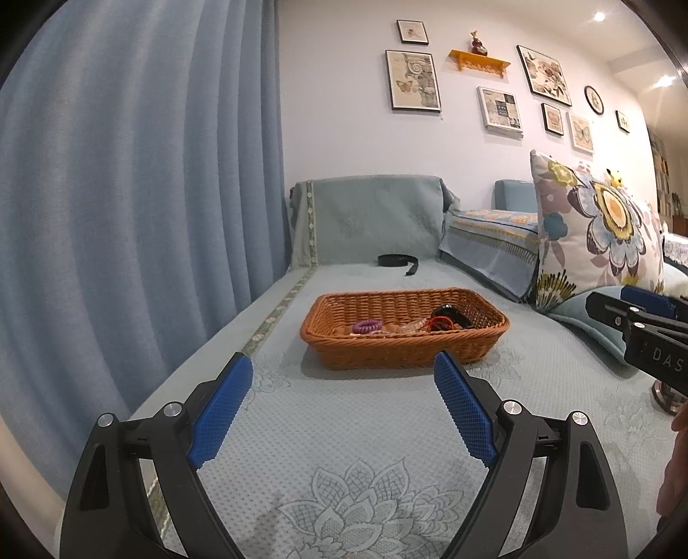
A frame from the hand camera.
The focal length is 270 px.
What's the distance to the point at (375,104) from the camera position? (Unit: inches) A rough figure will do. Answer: about 51 inches
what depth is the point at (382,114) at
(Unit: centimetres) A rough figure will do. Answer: about 130 centimetres
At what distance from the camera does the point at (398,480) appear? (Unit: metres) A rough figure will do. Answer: about 0.18 metres
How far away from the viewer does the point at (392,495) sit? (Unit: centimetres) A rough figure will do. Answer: about 16 centimetres
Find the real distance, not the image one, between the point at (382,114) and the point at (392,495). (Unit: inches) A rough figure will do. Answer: about 64 inches
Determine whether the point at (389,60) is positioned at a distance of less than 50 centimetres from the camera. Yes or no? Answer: no
